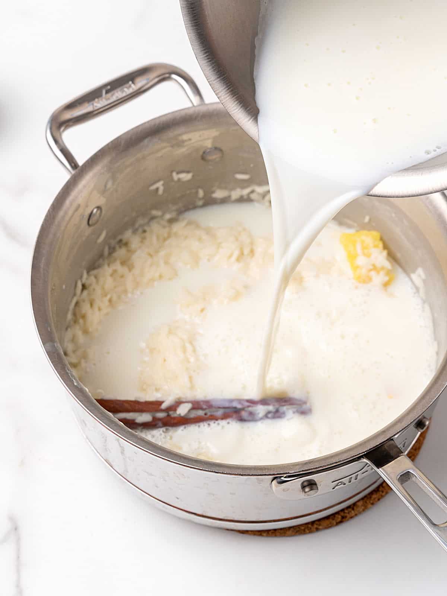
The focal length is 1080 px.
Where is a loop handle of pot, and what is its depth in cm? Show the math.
Location: (111, 102)
Opposite edges: (47, 135), (180, 68)
Size in the image = sqrt((180 - 47)^2 + (135 - 68)^2) = 149 px
Real size: about 8.7 cm
Distance from the camera = focal length * real size / size in the image = 1080 * 8.7 / 149 = 63.1 cm
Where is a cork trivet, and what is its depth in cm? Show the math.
Location: (341, 513)
Opposite edges: (240, 533), (425, 434)
Size in the image = sqrt((425 - 240)^2 + (533 - 434)^2) = 210 px
Real size: about 12.0 cm
Distance from the camera = focal length * real size / size in the image = 1080 * 12.0 / 210 = 61.7 cm
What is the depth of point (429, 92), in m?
0.530
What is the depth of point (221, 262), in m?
0.710
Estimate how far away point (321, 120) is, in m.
0.547
